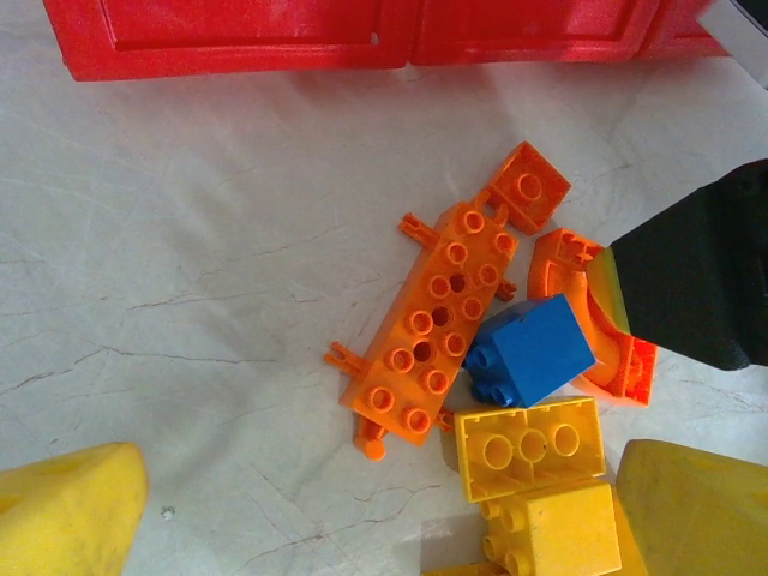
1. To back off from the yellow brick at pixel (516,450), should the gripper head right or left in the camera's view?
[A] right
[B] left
[B] left
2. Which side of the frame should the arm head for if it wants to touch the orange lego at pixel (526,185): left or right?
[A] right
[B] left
[A] right
